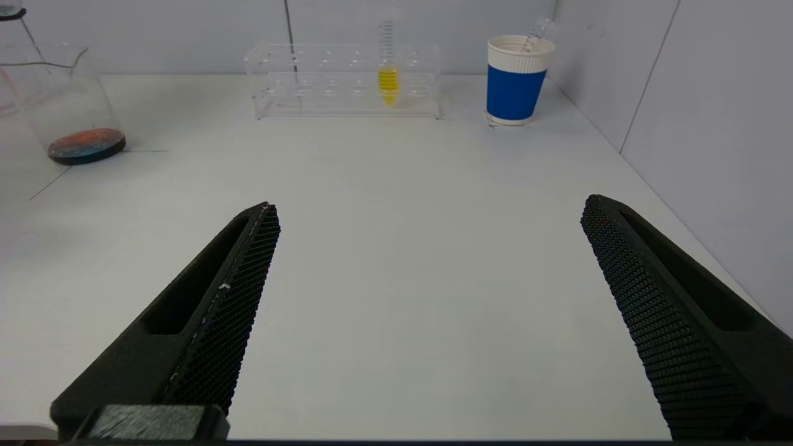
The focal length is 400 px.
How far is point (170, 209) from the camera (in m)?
0.362
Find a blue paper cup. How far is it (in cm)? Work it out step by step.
Position in the image: (516, 67)
Endpoints: (519, 124), (521, 36)
Apparent size = sqrt((521 - 519)**2 + (124 - 36)**2) = 88 px
Actual size ~ 10.8 cm
Depth = focal length * actual size / apparent size = 400 * 10.8 / 88 = 49.1 cm
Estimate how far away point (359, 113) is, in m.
0.525
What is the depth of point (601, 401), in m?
0.224
